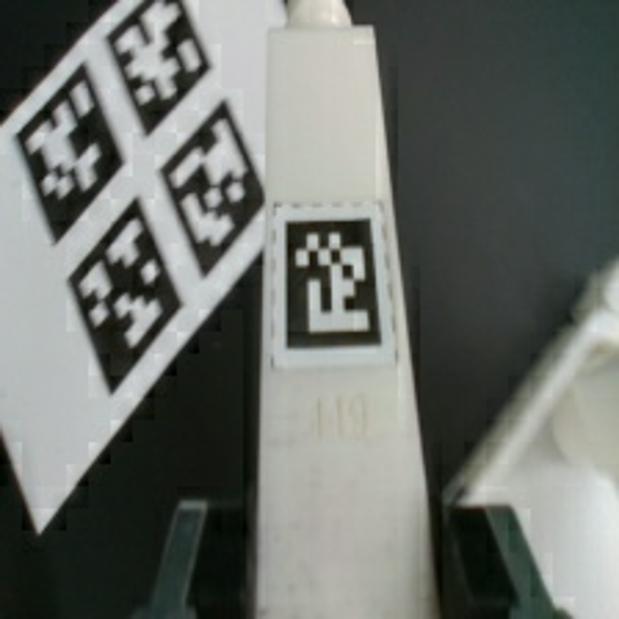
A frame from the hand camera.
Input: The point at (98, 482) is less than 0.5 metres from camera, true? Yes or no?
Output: Yes.
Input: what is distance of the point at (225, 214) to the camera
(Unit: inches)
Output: About 10.4 inches.
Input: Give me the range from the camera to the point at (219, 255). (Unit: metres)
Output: It's 0.261 metres away.
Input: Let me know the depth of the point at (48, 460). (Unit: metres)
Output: Somewhere near 0.246 metres.
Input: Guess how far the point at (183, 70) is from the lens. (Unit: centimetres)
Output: 27.4 centimetres or so.
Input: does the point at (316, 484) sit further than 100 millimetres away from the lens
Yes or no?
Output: No.
